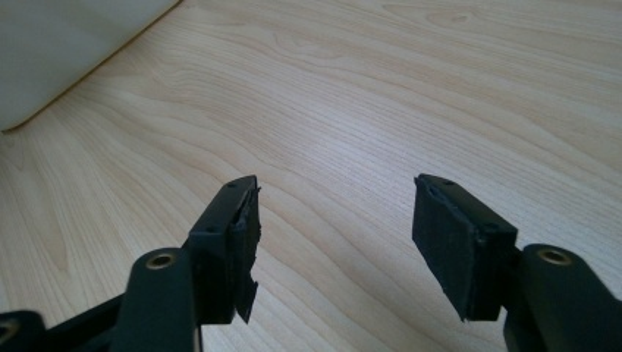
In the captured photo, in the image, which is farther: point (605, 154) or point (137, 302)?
point (605, 154)

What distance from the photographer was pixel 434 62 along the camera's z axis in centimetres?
20.8

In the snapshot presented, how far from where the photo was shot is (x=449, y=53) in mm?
209

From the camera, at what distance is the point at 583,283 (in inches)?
2.29

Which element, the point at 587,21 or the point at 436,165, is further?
the point at 587,21

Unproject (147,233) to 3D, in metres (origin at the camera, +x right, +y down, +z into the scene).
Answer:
(-0.103, 0.037, 0.201)

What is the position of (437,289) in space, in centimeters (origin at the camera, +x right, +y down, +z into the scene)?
(5.5, 5.0, 13.8)

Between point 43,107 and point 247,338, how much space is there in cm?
33.5

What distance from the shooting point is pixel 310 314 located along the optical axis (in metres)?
0.15

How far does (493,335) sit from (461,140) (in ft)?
0.32

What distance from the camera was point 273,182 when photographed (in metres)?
0.19

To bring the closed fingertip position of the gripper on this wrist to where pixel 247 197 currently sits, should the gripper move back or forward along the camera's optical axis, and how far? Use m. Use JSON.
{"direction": "back", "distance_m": 0.022}

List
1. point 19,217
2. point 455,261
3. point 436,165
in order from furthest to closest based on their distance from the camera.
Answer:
point 19,217 > point 436,165 > point 455,261

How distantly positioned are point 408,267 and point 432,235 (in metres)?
0.06

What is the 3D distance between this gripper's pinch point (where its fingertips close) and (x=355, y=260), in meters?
0.06

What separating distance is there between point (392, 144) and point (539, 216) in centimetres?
7.9

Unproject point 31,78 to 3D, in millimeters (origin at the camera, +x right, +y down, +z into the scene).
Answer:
(-270, -94, 306)

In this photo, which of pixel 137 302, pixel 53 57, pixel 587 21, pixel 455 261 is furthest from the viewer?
pixel 53 57

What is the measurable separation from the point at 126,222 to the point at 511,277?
0.22 m

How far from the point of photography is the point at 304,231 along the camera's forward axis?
0.17m

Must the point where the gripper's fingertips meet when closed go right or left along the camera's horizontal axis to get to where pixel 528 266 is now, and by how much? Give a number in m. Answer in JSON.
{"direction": "right", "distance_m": 0.035}

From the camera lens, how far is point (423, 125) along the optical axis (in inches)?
7.29

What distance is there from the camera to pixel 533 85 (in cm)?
17.8

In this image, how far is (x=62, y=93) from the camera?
0.33 meters

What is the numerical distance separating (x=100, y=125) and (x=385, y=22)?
25.8 centimetres

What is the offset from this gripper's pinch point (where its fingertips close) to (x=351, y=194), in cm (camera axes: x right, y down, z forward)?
(1.3, 0.4, 6.2)

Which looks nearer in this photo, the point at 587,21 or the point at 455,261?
the point at 455,261
